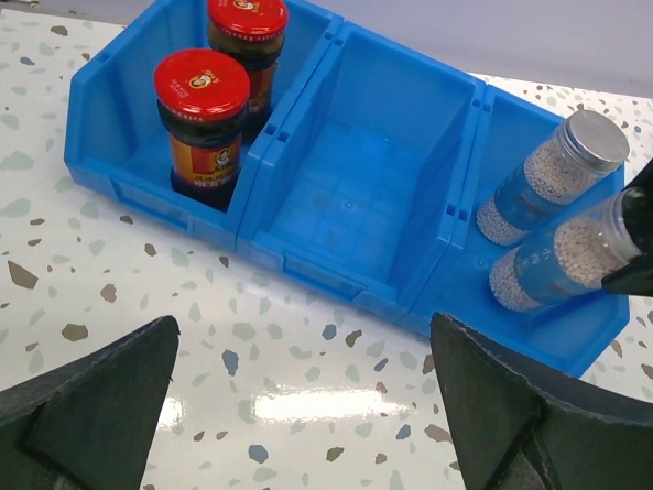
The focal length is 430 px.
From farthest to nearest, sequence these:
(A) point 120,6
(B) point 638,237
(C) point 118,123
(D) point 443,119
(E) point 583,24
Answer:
1. (E) point 583,24
2. (A) point 120,6
3. (D) point 443,119
4. (C) point 118,123
5. (B) point 638,237

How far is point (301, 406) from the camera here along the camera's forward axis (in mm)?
346

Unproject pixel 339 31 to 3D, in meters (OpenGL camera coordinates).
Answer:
(0.013, 0.203, -0.408)

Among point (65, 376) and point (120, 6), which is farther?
point (120, 6)

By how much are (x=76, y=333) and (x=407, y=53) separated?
38.3 centimetres

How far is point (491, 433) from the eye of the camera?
0.310 ft

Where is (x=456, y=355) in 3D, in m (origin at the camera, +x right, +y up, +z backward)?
(0.036, -0.031, -0.119)

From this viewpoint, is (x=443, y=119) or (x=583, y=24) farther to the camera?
(x=583, y=24)

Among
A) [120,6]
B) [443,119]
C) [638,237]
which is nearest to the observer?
[638,237]

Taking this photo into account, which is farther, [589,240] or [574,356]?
[574,356]

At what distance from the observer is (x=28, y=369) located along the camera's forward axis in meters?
0.315

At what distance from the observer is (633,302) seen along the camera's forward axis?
47.7 centimetres

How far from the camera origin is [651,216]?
0.285 meters

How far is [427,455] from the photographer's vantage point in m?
0.348

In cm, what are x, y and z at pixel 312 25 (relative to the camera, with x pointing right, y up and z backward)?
(-1.4, 21.4, -42.0)

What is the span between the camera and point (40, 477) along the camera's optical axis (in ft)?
0.250

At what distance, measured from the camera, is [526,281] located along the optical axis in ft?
1.193

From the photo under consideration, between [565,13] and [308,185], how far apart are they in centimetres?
43.6

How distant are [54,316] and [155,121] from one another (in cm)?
21.0

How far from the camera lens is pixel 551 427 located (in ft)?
0.228

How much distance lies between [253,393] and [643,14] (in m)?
0.694

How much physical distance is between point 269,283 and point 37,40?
0.375 metres

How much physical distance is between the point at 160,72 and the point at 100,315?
0.195m
